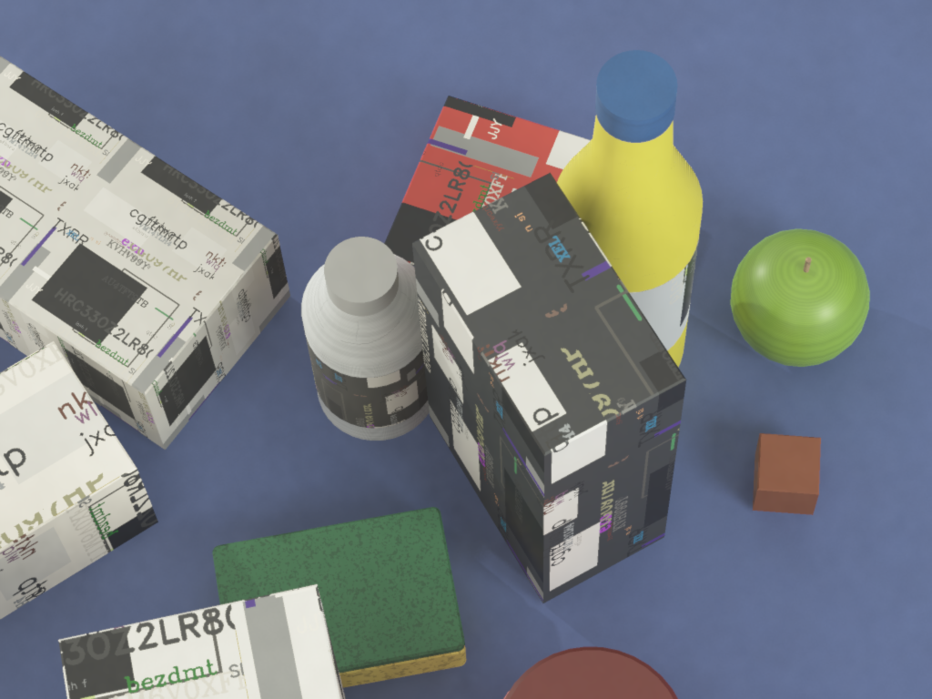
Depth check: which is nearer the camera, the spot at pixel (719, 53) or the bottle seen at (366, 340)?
the bottle seen at (366, 340)
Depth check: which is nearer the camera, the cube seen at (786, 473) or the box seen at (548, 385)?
the box
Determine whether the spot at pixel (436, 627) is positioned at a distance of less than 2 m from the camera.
yes
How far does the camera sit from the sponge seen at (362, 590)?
approximately 1.056 m
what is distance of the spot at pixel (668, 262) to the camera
approximately 0.999 m
